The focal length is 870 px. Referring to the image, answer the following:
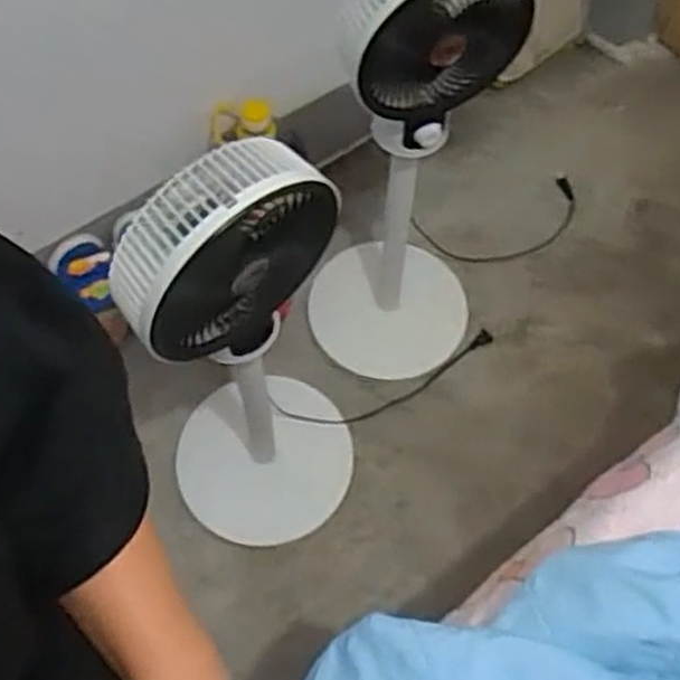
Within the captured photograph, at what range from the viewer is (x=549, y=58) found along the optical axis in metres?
1.989

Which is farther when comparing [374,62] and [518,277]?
[518,277]

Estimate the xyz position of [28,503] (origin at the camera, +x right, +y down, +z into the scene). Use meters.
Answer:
(-0.131, 0.068, 0.374)

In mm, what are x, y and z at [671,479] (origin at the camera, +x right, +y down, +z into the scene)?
(358, 148, 971)

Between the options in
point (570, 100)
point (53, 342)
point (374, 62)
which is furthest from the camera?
point (570, 100)

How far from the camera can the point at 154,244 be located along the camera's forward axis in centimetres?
76.1

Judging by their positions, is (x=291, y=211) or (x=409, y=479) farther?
(x=409, y=479)

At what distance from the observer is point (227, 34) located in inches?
54.51

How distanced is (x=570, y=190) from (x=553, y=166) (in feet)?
0.232

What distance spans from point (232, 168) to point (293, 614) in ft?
2.812

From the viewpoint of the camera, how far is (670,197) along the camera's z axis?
70.63 inches

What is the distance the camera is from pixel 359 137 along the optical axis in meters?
1.680

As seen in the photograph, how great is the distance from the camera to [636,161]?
184.4 cm

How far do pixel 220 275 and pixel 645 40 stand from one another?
165.4 cm

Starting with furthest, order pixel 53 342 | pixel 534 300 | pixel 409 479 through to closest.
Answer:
pixel 534 300
pixel 409 479
pixel 53 342

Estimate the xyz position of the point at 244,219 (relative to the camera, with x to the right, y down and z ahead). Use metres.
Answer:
(-0.084, -0.106, 0.762)

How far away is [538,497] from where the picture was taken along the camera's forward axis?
4.864 feet

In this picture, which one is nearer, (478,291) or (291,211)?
(291,211)

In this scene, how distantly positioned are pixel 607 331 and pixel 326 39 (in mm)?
762

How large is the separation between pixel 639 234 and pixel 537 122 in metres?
0.343

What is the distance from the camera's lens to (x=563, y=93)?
1.949m

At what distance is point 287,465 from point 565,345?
572 millimetres

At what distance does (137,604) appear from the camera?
406mm
